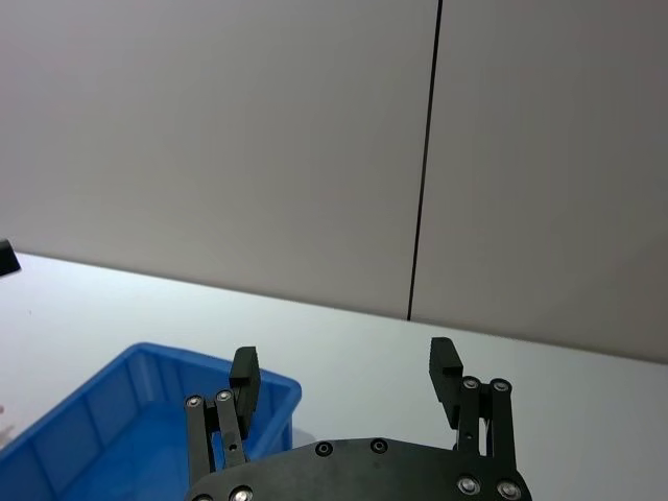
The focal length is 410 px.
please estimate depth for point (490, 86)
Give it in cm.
42.3 centimeters
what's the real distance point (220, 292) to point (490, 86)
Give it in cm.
44.7 centimeters
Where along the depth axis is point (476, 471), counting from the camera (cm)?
10.3 centimeters
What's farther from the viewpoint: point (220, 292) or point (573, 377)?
Point (220, 292)
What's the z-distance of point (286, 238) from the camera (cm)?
57.2 centimeters
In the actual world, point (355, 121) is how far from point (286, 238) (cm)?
18.6 centimeters
